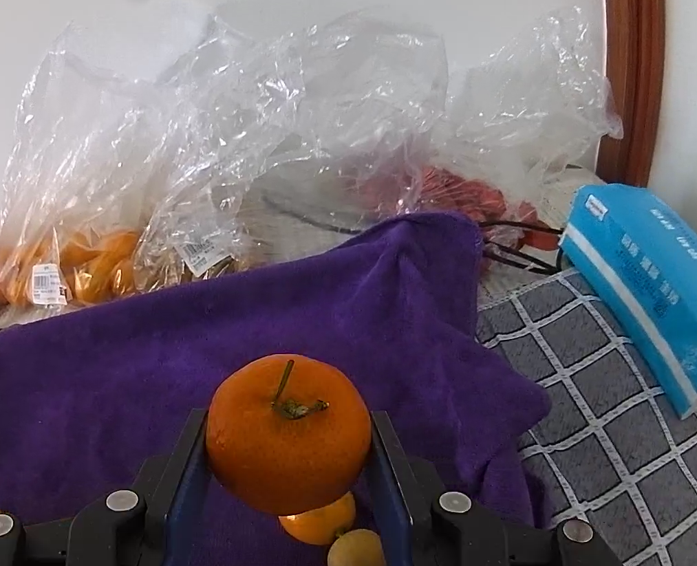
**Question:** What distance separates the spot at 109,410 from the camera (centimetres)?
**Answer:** About 22.9 centimetres.

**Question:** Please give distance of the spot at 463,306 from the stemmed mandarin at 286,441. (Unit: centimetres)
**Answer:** About 19.5 centimetres.

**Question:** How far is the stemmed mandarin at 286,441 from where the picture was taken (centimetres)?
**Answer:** About 9.2 centimetres.

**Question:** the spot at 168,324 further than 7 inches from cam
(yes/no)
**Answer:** Yes.

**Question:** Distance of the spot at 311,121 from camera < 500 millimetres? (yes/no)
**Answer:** Yes.

